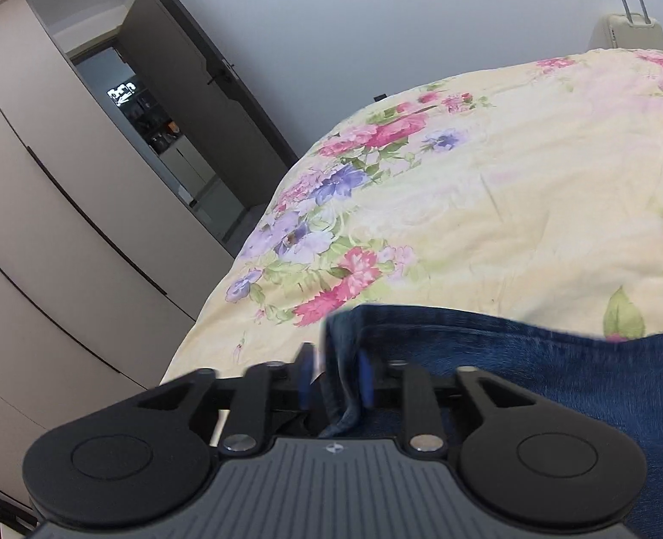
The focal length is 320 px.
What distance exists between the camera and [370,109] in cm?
76.3

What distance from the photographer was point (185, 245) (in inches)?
57.72

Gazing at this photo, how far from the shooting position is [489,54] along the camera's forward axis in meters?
1.269

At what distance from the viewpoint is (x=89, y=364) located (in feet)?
3.260

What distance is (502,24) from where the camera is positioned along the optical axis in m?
1.103

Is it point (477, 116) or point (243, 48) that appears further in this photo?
point (243, 48)

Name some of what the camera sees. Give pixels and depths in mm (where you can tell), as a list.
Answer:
- open doorway [162,139]: 3768 mm
- jeans [546,365]
- wardrobe [55,245]

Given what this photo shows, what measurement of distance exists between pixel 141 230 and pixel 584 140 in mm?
1578

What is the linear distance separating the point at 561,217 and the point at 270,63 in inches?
81.27

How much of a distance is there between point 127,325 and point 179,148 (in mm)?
3354

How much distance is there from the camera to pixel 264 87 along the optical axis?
188.7cm

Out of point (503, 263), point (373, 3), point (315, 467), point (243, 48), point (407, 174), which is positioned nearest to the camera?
point (315, 467)

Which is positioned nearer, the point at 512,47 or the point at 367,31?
the point at 512,47

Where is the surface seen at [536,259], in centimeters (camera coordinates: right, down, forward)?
(18.5, -1.0, 24.4)

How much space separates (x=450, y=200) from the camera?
360 mm

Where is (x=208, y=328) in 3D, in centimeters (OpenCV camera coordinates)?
(-18.3, 8.7, 44.0)

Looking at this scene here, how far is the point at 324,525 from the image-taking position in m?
0.039

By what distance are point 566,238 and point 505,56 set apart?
1661 mm
